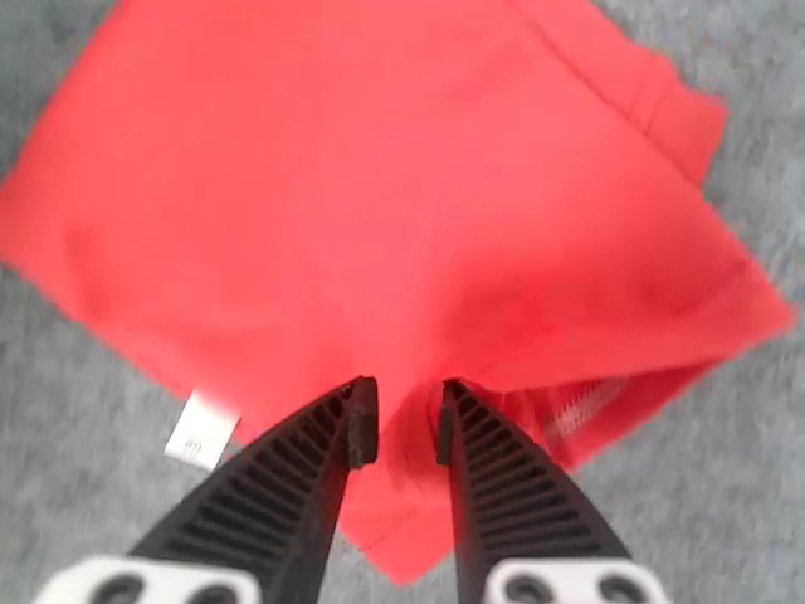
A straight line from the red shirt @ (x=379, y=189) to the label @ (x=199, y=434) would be 9.6cm long.
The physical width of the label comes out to 1.7cm.
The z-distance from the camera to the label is 18.1cm.
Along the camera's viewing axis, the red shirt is 17.1cm out.
